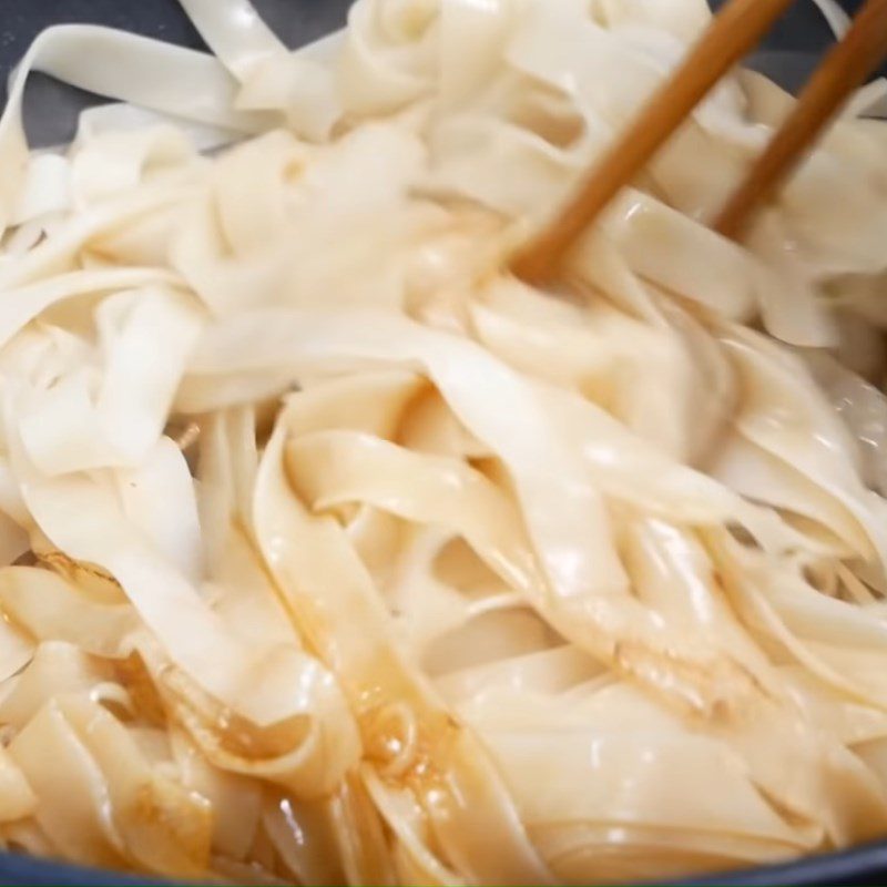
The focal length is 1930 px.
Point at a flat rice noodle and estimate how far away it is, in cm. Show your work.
Pixel: (180, 607)
Opposite edges: (20, 469), (346, 753)
Size in pixels = √((346 − 20)² + (753 − 469)²) = 432 px
Physical size ≈ 6.5 cm
Depth = focal length × physical size ÷ size in pixels = 1930 × 6.5 ÷ 432 = 29.0 cm
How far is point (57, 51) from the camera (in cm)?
37.9
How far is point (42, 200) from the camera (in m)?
0.366
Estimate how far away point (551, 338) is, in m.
0.312
